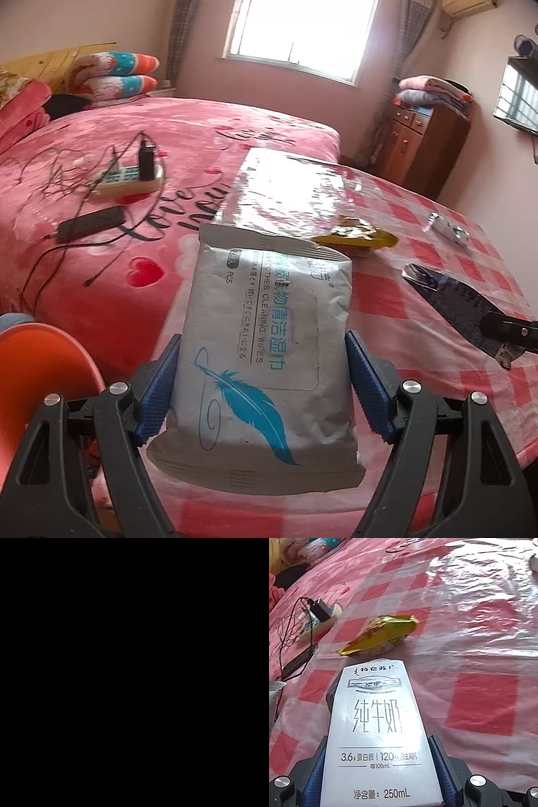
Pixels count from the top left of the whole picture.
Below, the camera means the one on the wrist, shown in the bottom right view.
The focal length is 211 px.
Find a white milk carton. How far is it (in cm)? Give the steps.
Pixel: (377, 738)
Edges: (327, 737), (429, 745)
Span in pixels = √((429 − 327)² + (745 − 737)²) = 102 px
Actual span ≈ 5.3 cm
Distance from the camera = focal length × actual span / span in pixels = 211 × 5.3 / 102 = 11.0 cm
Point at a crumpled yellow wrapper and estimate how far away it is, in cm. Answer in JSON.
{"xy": [381, 630], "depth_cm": 23.0}
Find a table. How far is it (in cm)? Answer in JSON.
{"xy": [534, 674], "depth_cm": 14.4}
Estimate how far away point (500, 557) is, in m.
0.26
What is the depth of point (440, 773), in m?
0.09
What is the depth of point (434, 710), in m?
0.18
